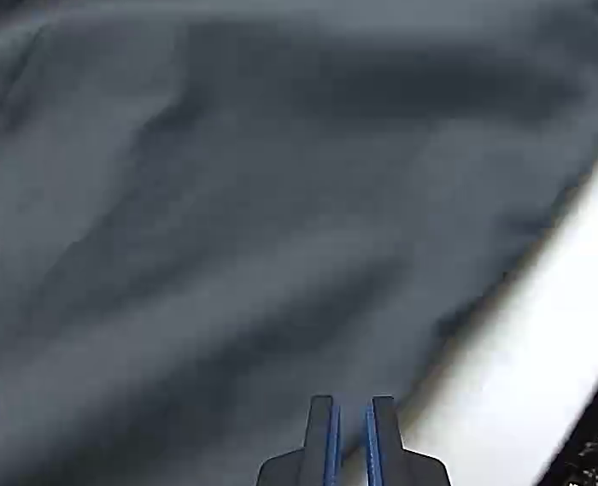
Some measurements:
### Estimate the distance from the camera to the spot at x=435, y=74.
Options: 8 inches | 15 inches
8 inches

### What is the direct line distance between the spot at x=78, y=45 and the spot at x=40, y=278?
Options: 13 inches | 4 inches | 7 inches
4 inches

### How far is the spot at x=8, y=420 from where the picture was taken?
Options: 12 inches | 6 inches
6 inches

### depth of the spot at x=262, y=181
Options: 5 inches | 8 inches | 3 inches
8 inches

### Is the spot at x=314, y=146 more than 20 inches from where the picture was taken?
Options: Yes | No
No

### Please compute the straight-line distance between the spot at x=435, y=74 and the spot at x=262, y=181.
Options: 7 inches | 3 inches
3 inches

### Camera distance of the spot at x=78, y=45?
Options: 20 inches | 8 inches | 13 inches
8 inches

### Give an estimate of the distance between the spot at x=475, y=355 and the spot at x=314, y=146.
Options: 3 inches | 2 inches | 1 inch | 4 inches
4 inches

